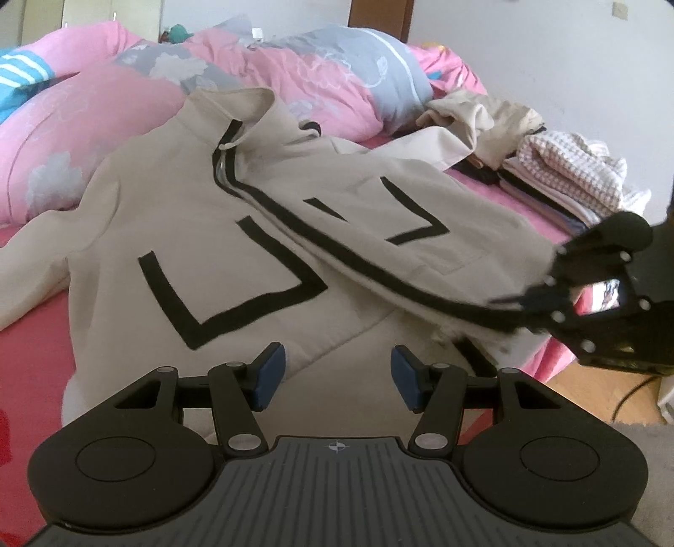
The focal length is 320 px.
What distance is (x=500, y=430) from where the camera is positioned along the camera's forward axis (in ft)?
0.205

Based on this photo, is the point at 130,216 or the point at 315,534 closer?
the point at 315,534

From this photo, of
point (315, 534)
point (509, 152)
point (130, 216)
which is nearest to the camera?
point (315, 534)

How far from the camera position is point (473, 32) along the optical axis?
1.263 m

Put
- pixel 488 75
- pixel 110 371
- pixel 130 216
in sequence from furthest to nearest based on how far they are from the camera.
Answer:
pixel 488 75
pixel 130 216
pixel 110 371

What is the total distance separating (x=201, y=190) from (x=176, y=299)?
0.190m

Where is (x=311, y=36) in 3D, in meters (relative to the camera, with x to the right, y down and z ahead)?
(-0.058, -0.528, 0.540)

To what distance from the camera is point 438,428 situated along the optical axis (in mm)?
67

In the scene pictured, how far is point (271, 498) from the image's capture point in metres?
0.046

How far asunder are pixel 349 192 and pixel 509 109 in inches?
19.72

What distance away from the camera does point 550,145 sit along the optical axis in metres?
0.405

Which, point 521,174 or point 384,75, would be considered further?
point 384,75

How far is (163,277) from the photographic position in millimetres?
216

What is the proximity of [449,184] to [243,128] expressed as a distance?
0.973 ft

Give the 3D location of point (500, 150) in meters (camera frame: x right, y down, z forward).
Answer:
(0.317, -0.254, 0.528)

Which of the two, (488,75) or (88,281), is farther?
(488,75)

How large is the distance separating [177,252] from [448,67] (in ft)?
2.776

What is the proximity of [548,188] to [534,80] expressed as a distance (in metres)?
1.224

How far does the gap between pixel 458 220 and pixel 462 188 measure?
0.083 m

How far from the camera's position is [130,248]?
23.6 centimetres

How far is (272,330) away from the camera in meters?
0.193

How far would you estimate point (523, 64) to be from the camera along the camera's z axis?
3.655ft

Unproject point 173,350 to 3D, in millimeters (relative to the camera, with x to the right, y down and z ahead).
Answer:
(-98, 42, 169)
